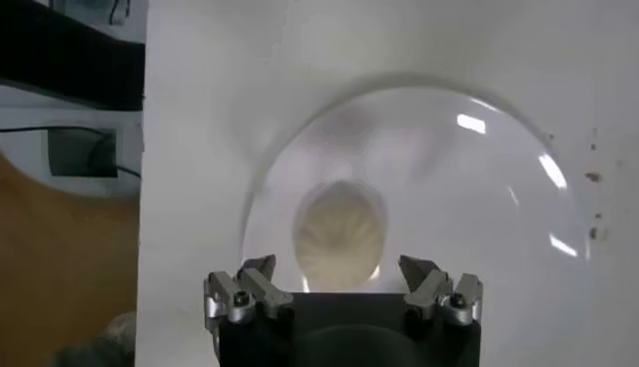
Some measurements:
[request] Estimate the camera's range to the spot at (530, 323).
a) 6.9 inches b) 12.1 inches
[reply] b
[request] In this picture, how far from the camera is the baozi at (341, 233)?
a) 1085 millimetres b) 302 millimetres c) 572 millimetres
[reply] b
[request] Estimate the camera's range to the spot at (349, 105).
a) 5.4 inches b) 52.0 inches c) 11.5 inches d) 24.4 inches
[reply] c
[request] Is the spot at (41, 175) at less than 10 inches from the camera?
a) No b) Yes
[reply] a
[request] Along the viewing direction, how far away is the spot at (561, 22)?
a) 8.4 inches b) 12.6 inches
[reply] b
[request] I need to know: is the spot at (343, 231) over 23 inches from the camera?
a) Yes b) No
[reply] b
